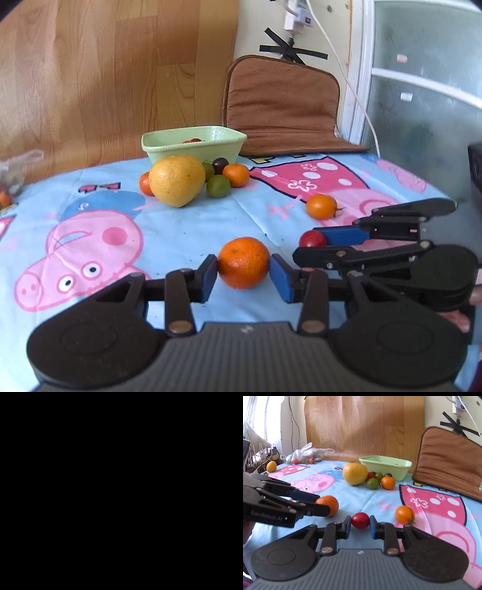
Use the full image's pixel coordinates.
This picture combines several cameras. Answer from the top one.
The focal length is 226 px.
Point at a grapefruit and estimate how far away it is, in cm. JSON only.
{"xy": [177, 180], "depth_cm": 22.4}
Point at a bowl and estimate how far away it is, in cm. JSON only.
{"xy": [193, 145], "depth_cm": 30.7}
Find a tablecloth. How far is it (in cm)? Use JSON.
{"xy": [186, 229], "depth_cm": 22.5}
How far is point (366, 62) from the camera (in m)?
0.515
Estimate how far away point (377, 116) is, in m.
0.572
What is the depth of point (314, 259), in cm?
16.3
